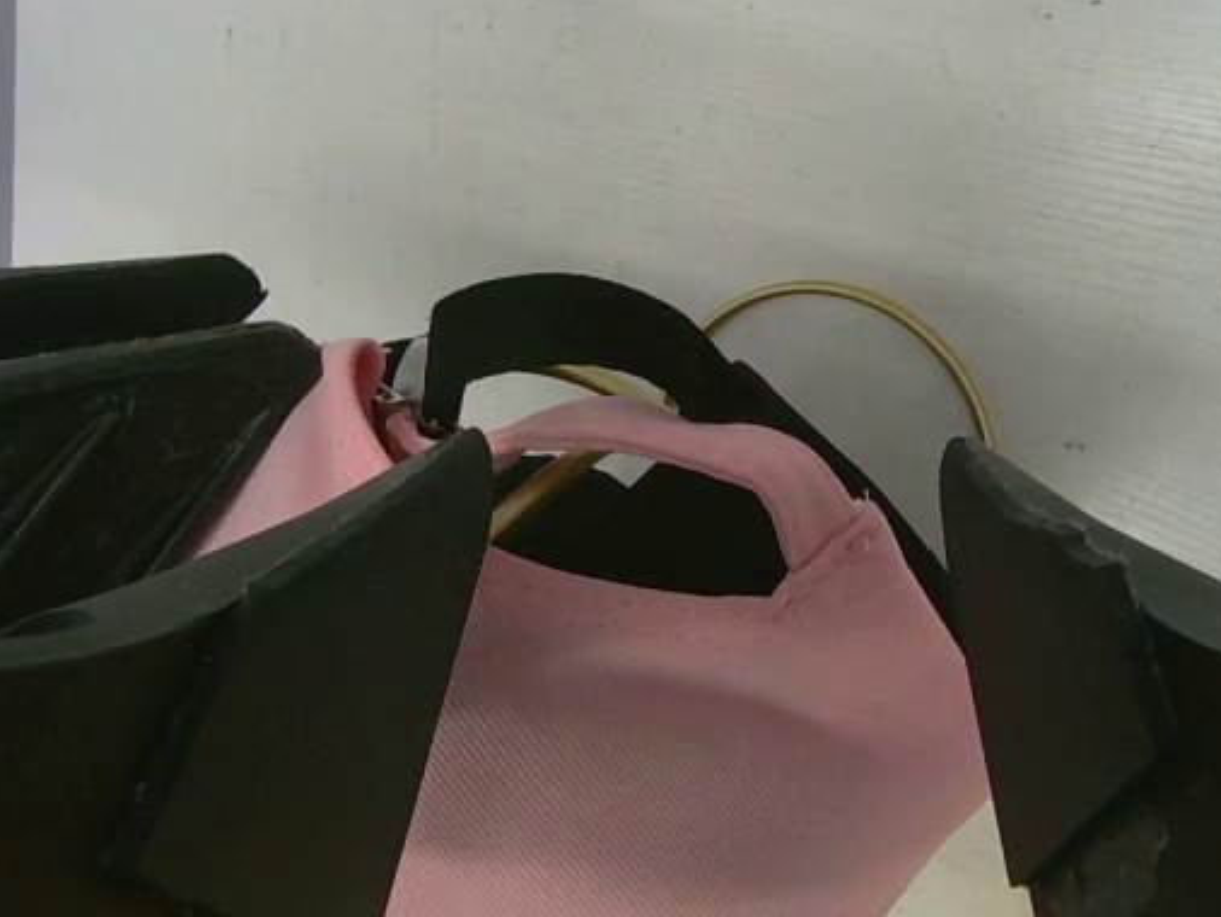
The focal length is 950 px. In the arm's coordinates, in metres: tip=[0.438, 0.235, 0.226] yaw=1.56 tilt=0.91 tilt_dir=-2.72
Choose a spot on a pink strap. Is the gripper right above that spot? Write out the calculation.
Pink strap: pixel (684, 447)
Spot straight below the gripper: (743, 447)
Gap right in the image ≈ -0.009 m
Gap up in the image ≈ 0.000 m
Image right, in the arm's axes = (cos(yaw), sin(yaw)) = (cos(1.56), sin(1.56)) = (0.011, 1.000)
Image up, in the arm's axes = (-sin(yaw), cos(yaw)) = (-1.000, 0.011)
Move = gap right * image right + gap up * image up = -0.009 * (0.011, 1.000) + 0.000 * (-1.000, 0.011) = (0.000, -0.009) m
Target = tip + move = (0.438, 0.235) + (0.000, -0.009) = (0.438, 0.226) m
Distance to move = sqrt(0.000^2 + (-0.009)^2) = 0.009 m
Lined up (within 0.02 m)? 0.009 < 0.02, so yes
